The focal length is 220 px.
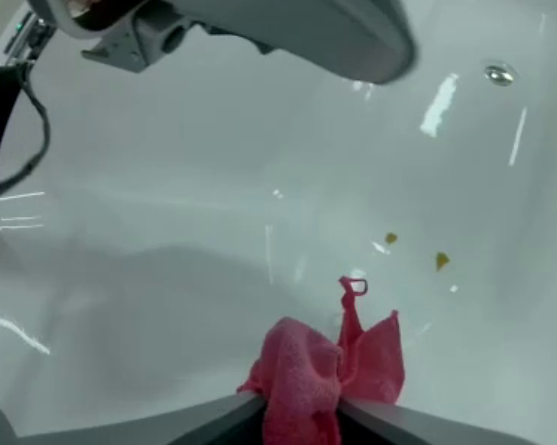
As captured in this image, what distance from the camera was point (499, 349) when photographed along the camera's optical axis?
16.0 cm

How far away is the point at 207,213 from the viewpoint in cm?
40.6

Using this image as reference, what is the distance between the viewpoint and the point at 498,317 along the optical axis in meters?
0.192

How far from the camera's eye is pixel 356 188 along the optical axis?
1.306ft

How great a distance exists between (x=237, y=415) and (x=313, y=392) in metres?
0.033

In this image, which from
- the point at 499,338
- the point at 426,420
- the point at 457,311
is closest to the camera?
the point at 426,420

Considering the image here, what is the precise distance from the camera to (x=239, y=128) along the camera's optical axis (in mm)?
425

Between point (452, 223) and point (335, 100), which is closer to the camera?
point (452, 223)

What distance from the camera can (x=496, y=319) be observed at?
0.632ft

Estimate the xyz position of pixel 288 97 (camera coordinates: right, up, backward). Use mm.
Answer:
(14, 244, -435)

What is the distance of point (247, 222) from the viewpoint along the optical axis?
16.15 inches

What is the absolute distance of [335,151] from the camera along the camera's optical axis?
0.425 m

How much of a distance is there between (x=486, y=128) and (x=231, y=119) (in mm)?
469

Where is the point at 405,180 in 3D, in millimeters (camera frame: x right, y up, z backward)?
(221, 83, -371)

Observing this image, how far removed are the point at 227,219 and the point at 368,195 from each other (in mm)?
254

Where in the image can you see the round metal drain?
(501, 75)

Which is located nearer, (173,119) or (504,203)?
(504,203)

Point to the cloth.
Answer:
(373, 359)

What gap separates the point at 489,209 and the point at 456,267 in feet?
0.388
